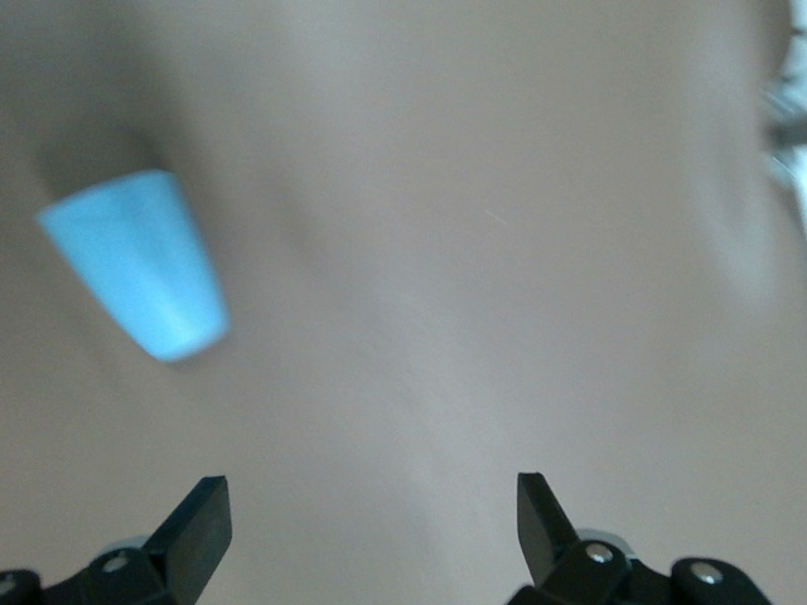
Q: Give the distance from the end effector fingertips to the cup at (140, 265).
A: 19.9 centimeters
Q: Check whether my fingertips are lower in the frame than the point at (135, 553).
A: no
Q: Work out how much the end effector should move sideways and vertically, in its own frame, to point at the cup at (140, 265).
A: left by 14.0 centimeters / up by 6.8 centimeters
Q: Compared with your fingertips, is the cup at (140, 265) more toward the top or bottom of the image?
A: top
